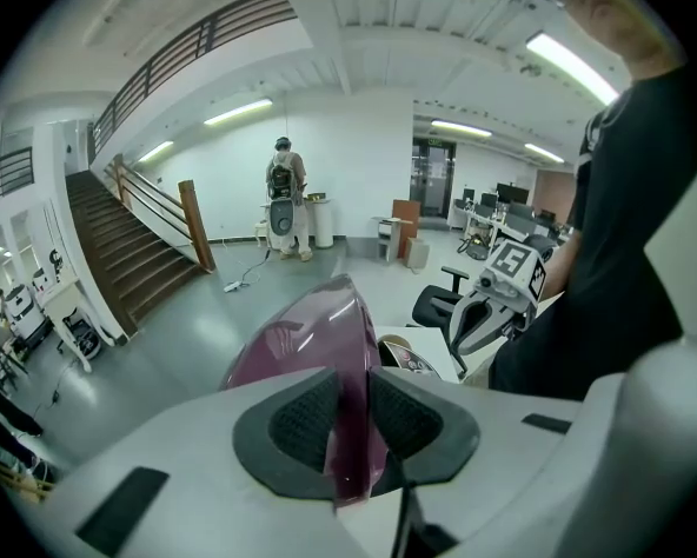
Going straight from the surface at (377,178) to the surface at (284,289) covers two hundred seventeen centimetres.
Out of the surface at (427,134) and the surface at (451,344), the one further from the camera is the surface at (427,134).
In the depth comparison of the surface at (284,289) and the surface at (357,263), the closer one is the surface at (284,289).
